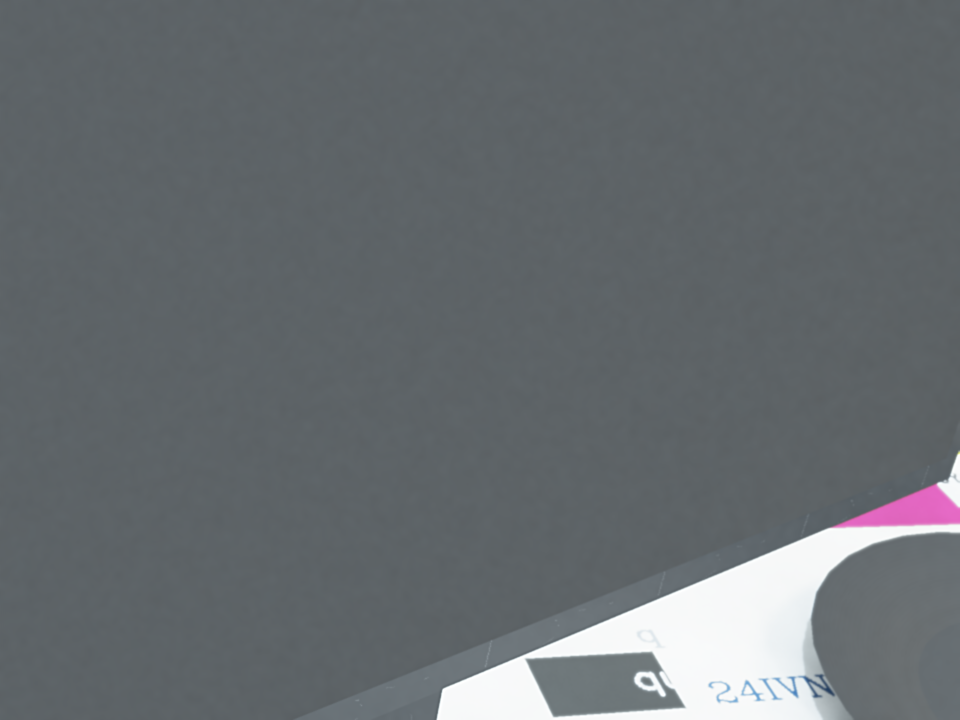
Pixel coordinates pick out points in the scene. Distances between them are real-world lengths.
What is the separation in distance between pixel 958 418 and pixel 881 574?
22.7 cm

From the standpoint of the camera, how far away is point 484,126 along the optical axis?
1.048ft

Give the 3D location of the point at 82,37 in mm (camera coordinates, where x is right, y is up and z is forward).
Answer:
(-64, 52, 251)

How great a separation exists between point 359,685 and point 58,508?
0.111 m

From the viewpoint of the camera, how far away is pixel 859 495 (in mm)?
510

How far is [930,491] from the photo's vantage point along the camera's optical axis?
0.855m

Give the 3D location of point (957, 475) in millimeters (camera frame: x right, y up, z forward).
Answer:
(268, -65, 877)

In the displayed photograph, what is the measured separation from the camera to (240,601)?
335mm

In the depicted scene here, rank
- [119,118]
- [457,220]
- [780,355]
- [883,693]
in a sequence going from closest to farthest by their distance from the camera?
[119,118] < [457,220] < [780,355] < [883,693]

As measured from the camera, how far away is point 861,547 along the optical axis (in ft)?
2.591

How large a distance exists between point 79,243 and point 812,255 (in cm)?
22.3

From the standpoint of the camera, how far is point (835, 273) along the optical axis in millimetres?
436

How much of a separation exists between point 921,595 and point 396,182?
507 millimetres

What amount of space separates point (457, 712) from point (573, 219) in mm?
324

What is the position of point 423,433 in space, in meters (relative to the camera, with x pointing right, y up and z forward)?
(-0.013, -0.016, 0.350)

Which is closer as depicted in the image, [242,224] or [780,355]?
[242,224]

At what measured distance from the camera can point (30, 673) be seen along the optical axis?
304 millimetres

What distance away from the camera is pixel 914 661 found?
70.0 centimetres

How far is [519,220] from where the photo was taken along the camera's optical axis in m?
0.339

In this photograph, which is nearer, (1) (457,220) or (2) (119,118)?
(2) (119,118)

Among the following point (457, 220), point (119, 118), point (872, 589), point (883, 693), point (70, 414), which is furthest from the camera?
point (872, 589)

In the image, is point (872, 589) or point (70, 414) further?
point (872, 589)
